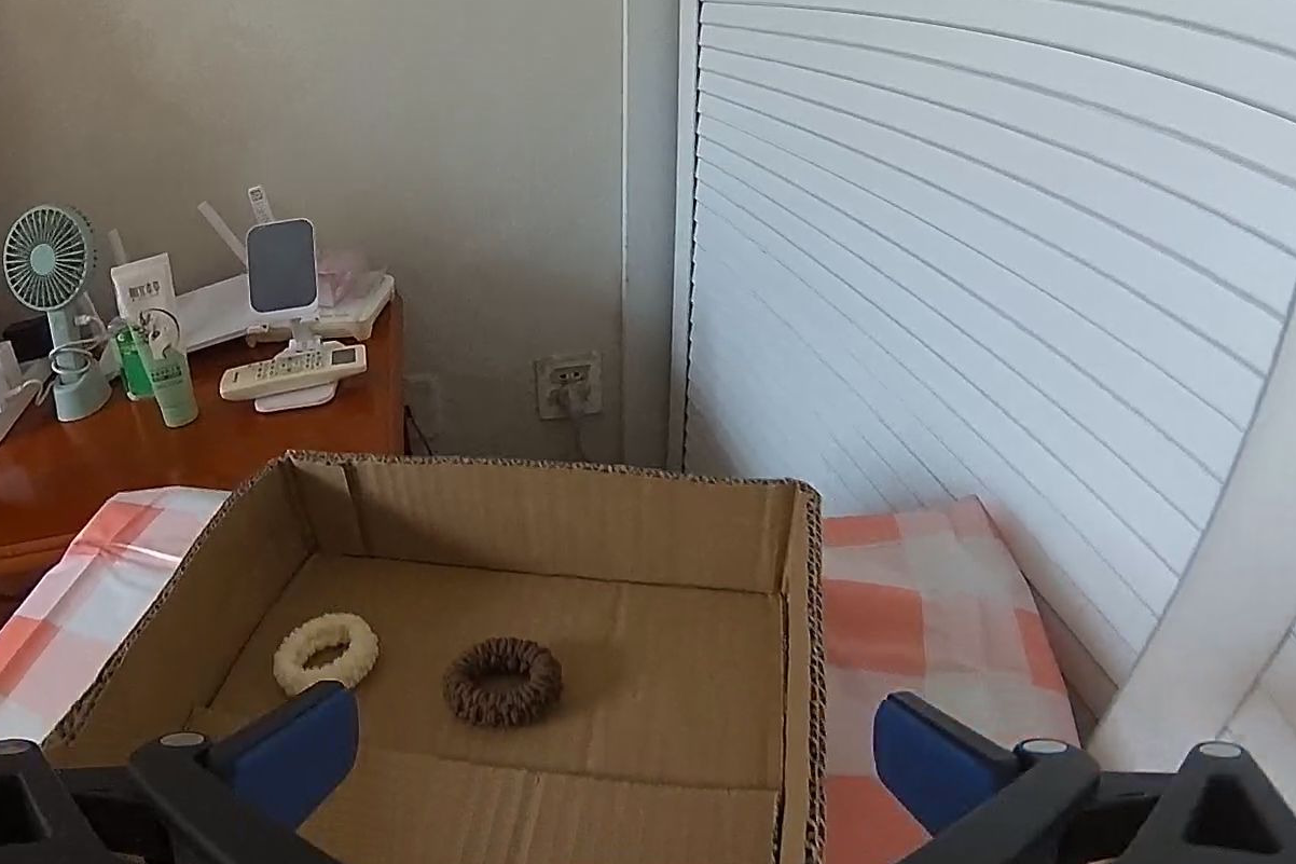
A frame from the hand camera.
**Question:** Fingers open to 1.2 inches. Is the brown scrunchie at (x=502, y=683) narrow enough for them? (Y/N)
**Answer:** N.

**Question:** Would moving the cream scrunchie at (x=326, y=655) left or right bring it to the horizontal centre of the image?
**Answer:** right

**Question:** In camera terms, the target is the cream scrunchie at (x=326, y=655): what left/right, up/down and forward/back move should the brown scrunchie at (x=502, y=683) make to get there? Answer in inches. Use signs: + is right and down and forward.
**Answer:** -3.2, -0.3, 0.4

